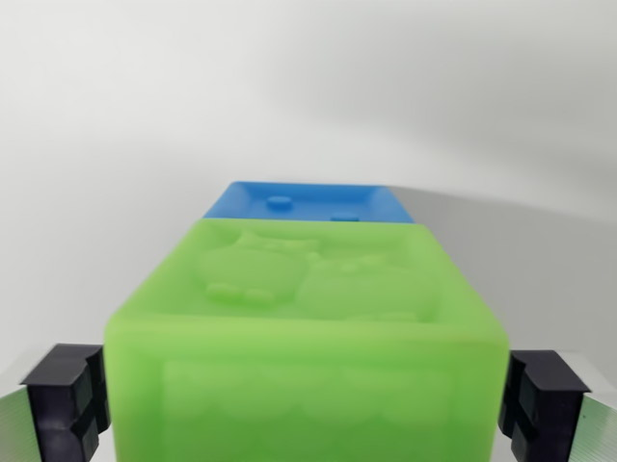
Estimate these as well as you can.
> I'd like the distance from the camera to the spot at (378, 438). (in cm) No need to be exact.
~7 cm.
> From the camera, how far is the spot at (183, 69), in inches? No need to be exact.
~6 in.
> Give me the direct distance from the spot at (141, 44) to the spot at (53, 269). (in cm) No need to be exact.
~8 cm.
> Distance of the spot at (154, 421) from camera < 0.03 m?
No.
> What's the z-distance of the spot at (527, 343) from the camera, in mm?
~177 mm.
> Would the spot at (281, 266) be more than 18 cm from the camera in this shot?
No.
